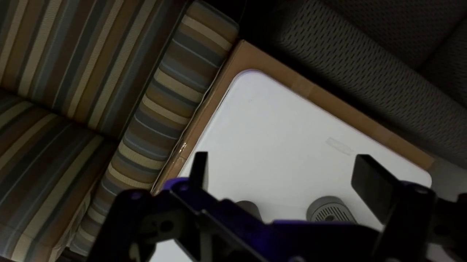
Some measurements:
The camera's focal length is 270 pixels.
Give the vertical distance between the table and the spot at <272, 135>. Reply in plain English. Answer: It's 0.0 inches up.
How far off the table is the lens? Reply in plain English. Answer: The camera is at 23.1 inches.
